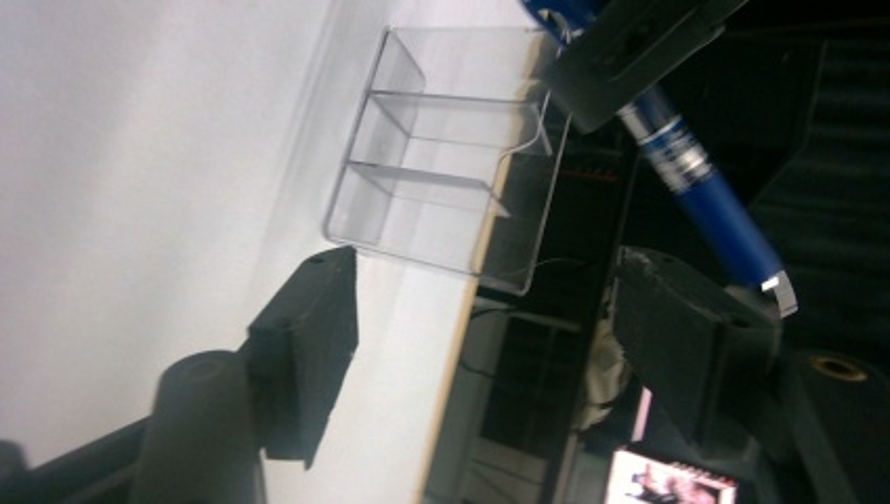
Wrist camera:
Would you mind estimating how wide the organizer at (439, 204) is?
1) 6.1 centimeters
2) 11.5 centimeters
2) 11.5 centimeters
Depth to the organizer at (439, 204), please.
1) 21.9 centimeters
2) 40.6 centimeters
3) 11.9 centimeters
1) 21.9 centimeters
